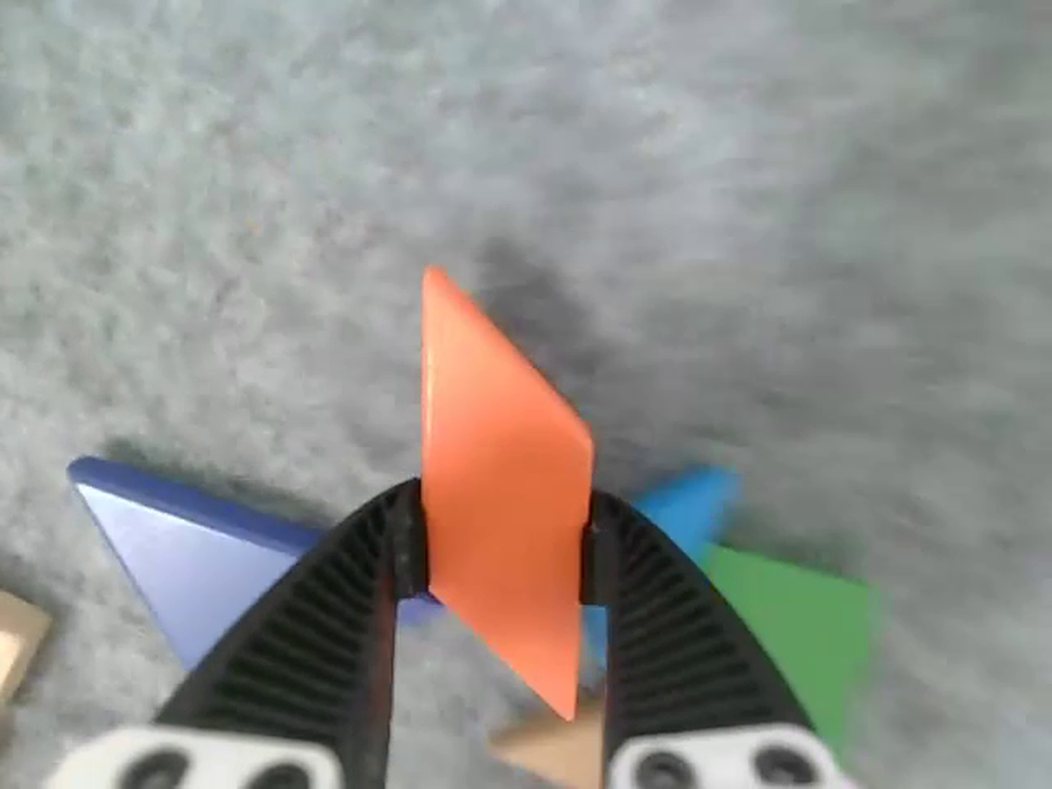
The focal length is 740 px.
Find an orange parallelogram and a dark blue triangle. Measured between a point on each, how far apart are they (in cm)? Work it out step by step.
Orange parallelogram: at (502, 526), depth ≈ 10.9 cm
Dark blue triangle: at (181, 549), depth ≈ 12.1 cm
Difference across the image ≈ 5.3 cm
Depth difference = 12.1 − 10.9 = 1.2 cm
Straight-line distance = √(difference across the image² + depth difference²) = √(5.3² + 1.2²) = 5.4 cm
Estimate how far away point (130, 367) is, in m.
0.122
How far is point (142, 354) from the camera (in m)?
0.122
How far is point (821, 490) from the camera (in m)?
0.137
